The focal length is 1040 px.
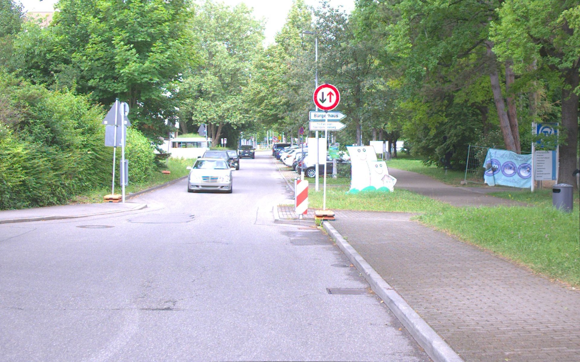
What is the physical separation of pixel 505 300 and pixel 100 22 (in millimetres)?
36214

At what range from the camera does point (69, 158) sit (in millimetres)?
27928

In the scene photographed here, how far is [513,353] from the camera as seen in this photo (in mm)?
7598

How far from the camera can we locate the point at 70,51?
46327mm

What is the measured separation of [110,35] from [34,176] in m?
19.7

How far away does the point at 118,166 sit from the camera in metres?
33.3

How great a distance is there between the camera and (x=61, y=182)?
27.6 metres

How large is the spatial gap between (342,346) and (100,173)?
944 inches

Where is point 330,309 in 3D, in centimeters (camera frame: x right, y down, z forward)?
(43, 132, 1042)

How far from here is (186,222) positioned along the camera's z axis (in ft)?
76.7

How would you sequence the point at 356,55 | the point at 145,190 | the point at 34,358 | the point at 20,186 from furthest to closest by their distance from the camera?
the point at 356,55, the point at 145,190, the point at 20,186, the point at 34,358

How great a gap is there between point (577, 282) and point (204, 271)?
16.2 feet

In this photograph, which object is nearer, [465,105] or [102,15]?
[102,15]

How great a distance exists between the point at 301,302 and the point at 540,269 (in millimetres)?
3334

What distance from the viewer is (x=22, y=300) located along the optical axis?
35.4 feet

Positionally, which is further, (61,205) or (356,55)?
(356,55)

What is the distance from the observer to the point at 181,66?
4541 centimetres

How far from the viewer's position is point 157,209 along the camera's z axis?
2831 cm

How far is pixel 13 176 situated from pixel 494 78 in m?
33.9

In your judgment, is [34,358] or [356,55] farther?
[356,55]

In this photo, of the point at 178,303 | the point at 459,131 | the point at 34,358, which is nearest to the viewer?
the point at 34,358

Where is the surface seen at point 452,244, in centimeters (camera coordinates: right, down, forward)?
(260, 105, 1632)

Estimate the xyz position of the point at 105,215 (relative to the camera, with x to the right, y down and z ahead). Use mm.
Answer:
(-4404, 926, 25011)
